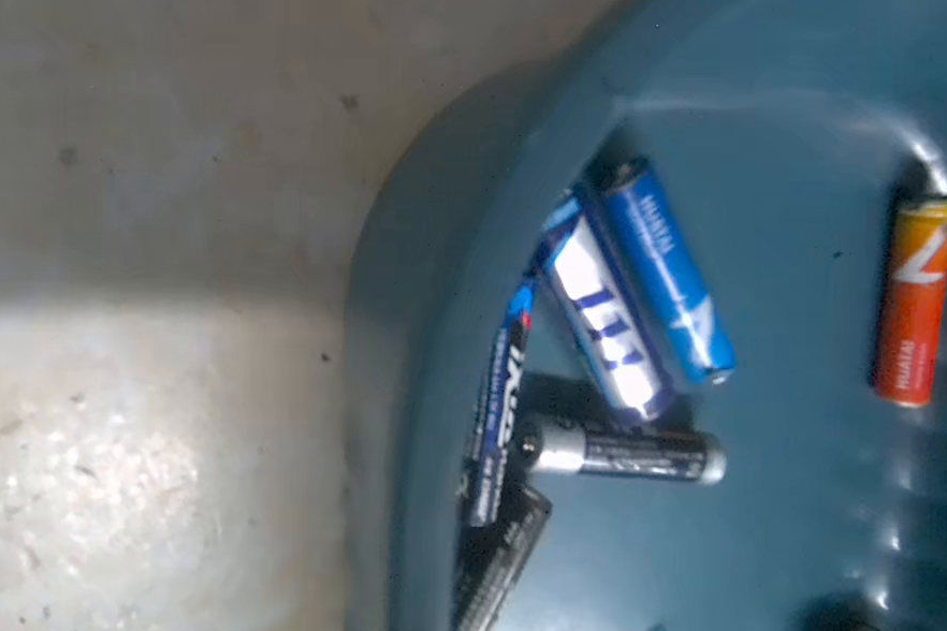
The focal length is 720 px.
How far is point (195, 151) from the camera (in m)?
0.11
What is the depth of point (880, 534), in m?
0.19
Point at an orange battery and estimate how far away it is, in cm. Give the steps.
Pixel: (921, 234)
Edges: (896, 402), (929, 197)
Apparent span = sqrt((929 - 896)^2 + (402 - 197)^2) = 208 px
True span: about 4.4 cm
Depth = focal length * true span / apparent span = 720 * 4.4 / 208 = 15.2 cm
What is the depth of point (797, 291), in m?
0.16
